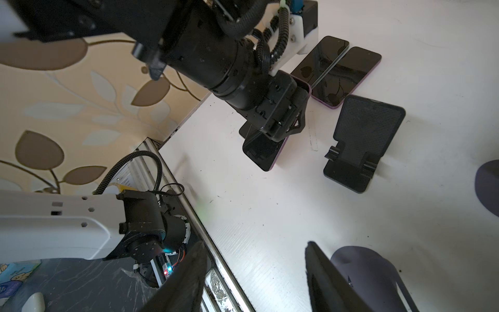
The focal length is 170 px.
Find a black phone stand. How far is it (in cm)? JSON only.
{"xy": [369, 120], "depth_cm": 22.8}
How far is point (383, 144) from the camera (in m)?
0.23
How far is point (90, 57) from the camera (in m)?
0.38
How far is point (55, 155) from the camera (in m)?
0.43
